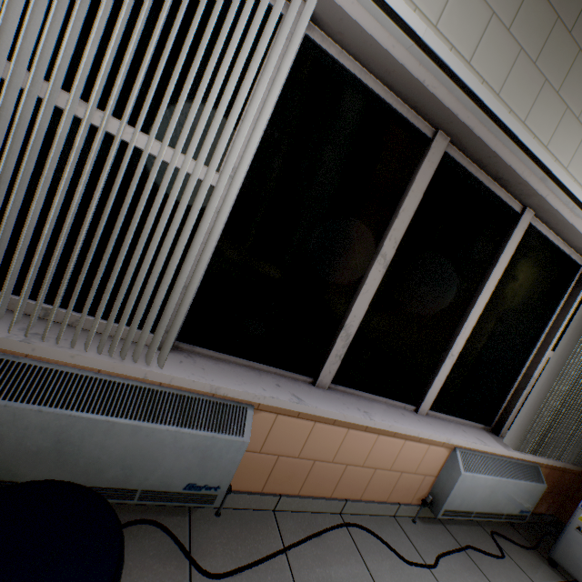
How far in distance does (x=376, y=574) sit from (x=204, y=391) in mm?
1421

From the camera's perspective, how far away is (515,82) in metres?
1.53

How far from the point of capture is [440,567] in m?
1.85

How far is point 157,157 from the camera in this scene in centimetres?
99

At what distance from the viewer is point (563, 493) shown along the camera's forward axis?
3.01 m

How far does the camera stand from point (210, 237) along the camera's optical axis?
1.13 m

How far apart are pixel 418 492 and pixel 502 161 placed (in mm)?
2311

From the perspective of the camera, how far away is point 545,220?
6.72 ft

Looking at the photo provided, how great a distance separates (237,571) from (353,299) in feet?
4.67

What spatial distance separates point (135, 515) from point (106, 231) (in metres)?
1.31

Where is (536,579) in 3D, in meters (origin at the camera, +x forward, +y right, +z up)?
(2.14, 1.81, -2.12)

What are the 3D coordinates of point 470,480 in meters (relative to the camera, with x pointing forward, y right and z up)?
(2.10, 1.30, -1.37)

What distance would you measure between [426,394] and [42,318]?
2.32 meters

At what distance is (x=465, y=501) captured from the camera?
215cm

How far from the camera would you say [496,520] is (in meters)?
2.38

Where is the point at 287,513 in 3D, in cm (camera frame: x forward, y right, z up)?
(174, -2, -133)

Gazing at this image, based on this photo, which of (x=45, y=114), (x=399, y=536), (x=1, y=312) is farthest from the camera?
(x=399, y=536)

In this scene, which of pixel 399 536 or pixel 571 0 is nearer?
pixel 571 0

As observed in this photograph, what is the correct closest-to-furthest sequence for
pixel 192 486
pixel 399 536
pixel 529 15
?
1. pixel 192 486
2. pixel 529 15
3. pixel 399 536

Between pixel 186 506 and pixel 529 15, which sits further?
pixel 529 15

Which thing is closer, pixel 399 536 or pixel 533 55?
pixel 533 55

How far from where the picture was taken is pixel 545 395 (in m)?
2.15

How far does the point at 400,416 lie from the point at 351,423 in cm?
40
